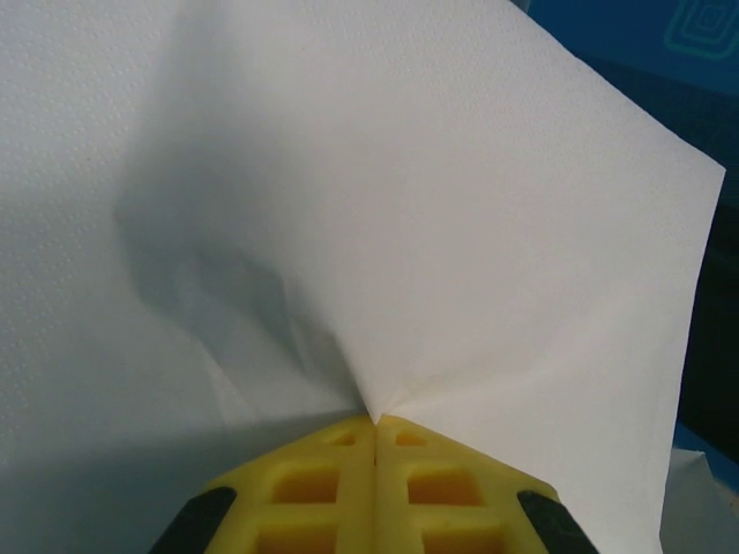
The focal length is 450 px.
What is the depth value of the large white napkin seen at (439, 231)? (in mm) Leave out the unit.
103

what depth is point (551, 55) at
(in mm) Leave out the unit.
113

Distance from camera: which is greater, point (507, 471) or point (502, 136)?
point (502, 136)

